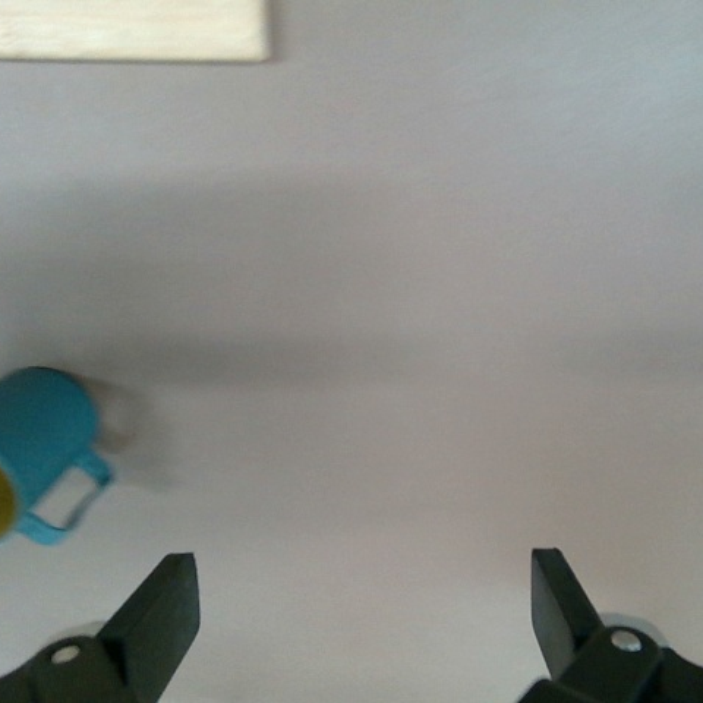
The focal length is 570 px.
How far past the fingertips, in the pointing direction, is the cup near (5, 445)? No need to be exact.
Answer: 16 centimeters
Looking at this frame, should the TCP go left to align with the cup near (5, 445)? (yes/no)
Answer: yes
